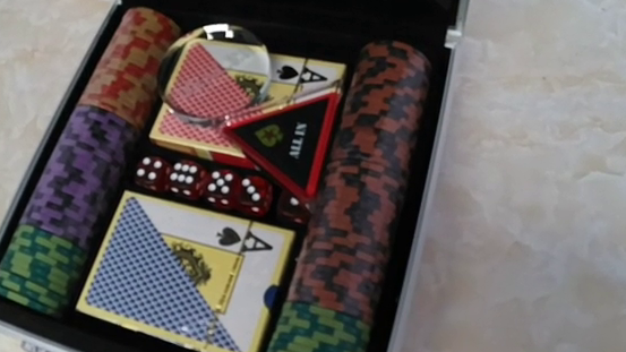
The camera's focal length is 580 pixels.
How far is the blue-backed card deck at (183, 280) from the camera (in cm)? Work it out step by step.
Physical size ≈ 6.4 cm
Endpoints: (164, 338), (206, 210)
Apparent size = sqrt((206 - 164)^2 + (338 - 210)^2) = 135 px
Depth = focal length * physical size / apparent size = 580 * 6.4 / 135 = 27.5 cm
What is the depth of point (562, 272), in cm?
26.2
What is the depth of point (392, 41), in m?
0.279
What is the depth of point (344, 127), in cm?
26.8
